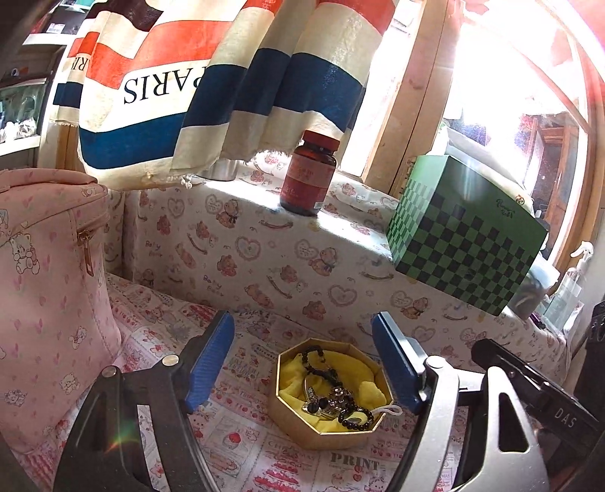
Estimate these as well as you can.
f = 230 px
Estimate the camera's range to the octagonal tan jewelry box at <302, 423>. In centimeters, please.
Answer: That's 15.1 cm.
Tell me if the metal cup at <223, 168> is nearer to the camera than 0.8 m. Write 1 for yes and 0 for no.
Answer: 1
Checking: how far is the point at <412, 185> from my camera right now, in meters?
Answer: The point at <412, 185> sits about 0.276 m away.
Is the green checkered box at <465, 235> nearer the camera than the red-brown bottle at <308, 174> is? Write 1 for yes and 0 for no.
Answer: 1
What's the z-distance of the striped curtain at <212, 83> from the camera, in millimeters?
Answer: Roughly 164 mm from the viewpoint.
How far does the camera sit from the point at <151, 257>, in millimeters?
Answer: That's 327 mm.
